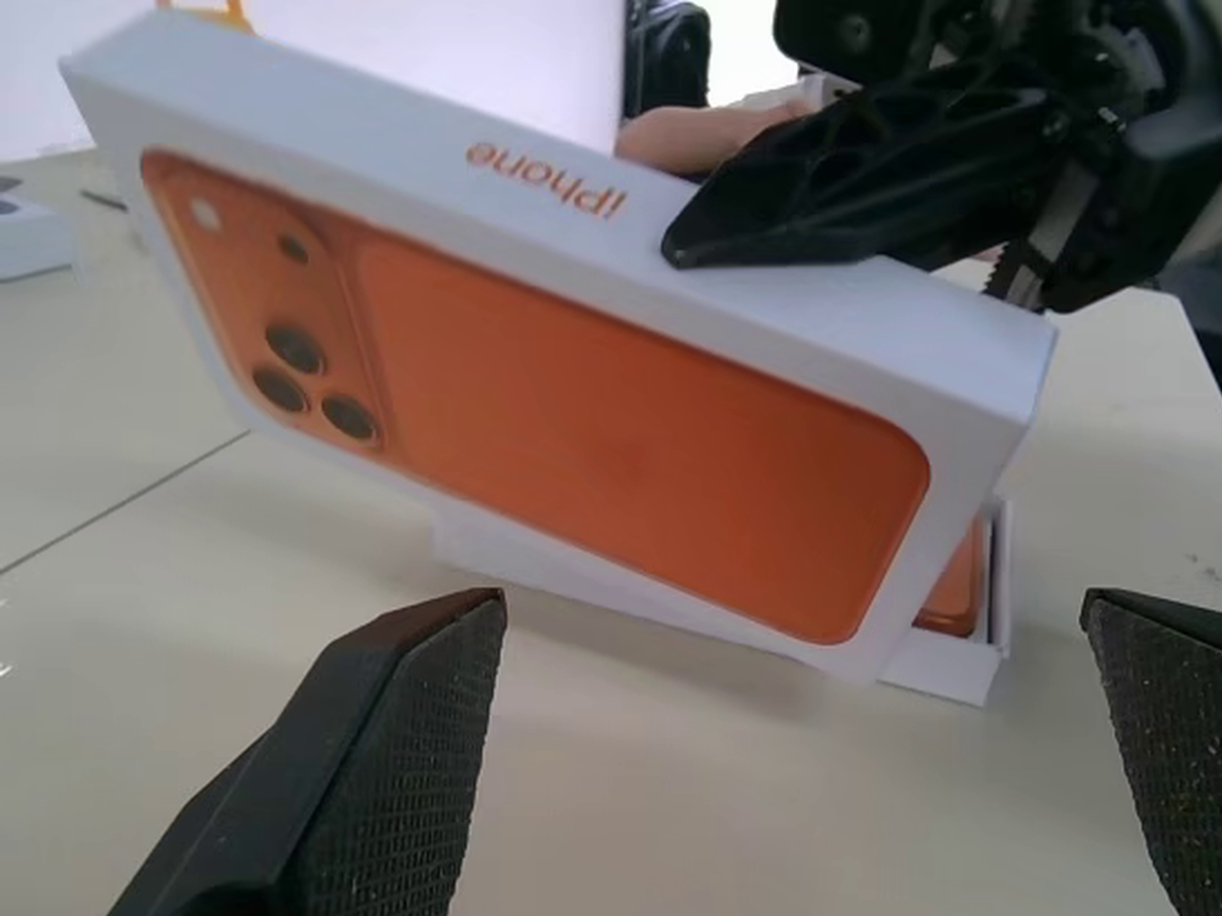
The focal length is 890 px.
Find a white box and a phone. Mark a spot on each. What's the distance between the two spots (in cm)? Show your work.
White box: pixel (921, 369), depth ≈ 13.6 cm
Phone: pixel (727, 436), depth ≈ 15.9 cm
Difference in the image plane ≈ 3.0 cm
Depth difference = 15.9 − 13.6 = 2.3 cm
Total distance = √(difference in the image plane² + depth difference²) = √(3.0² + 2.3²) = 3.8 cm
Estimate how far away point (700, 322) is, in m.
0.142
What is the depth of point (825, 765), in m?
0.222
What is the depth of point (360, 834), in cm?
6.5
